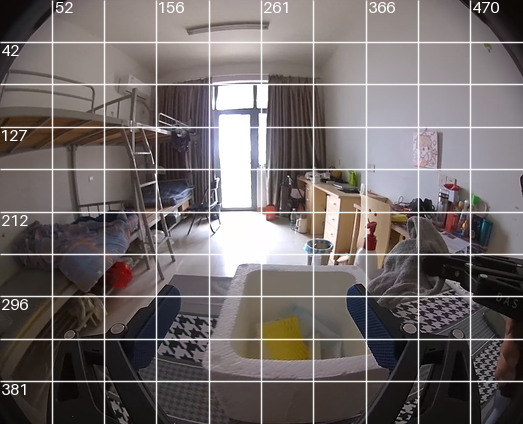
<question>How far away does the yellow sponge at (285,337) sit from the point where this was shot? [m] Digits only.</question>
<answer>0.23</answer>
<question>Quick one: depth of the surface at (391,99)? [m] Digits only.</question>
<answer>1.42</answer>
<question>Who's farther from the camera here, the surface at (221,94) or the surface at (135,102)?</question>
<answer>surface at (221,94)</answer>
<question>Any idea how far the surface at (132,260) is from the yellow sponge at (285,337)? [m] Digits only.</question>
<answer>2.14</answer>
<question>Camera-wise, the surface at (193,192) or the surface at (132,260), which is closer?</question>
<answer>surface at (132,260)</answer>
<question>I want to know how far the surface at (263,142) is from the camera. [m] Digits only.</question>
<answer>3.66</answer>
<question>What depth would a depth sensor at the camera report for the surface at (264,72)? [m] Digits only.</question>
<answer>3.04</answer>
